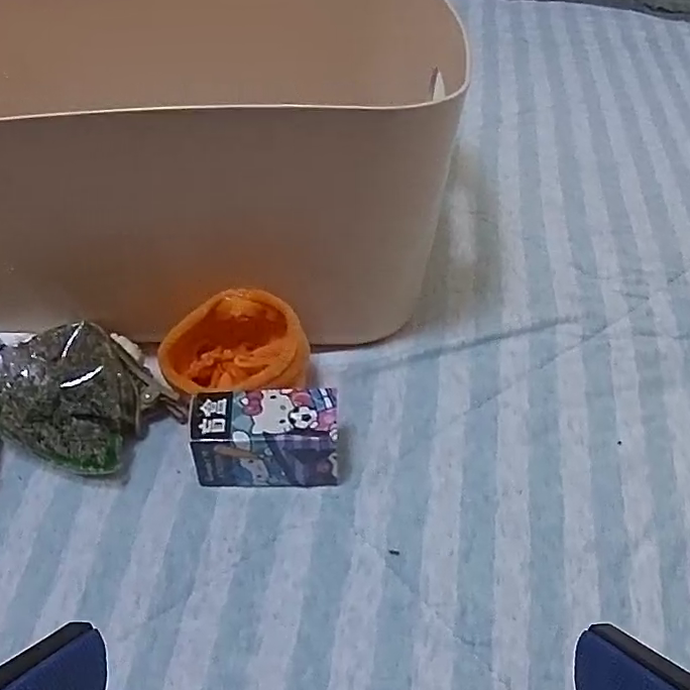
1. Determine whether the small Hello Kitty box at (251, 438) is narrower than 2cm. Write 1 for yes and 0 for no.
0
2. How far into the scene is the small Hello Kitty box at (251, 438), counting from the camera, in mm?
248mm
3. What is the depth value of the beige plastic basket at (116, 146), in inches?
8.9in
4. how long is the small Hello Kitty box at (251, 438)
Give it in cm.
4.8cm
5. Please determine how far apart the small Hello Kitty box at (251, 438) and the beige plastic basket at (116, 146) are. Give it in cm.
10.8cm
